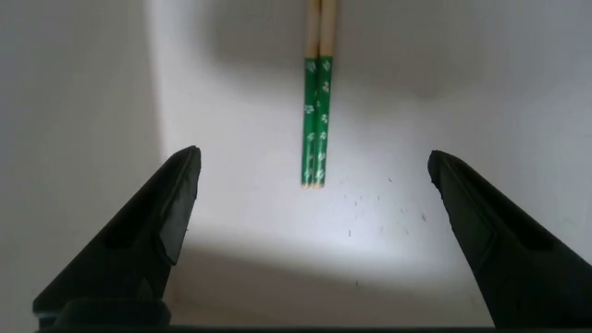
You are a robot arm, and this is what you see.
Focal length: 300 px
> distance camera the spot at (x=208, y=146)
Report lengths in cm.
Approximately 19.2 cm.
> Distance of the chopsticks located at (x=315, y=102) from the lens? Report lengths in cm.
16.7 cm, roughly.
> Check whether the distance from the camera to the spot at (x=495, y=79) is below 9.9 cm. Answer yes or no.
no
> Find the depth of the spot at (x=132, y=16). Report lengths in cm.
The depth is 15.1 cm.
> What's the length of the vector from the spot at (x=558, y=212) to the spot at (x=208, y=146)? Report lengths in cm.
Just about 20.7 cm.
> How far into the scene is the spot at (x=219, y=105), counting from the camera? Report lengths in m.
Around 0.179 m.
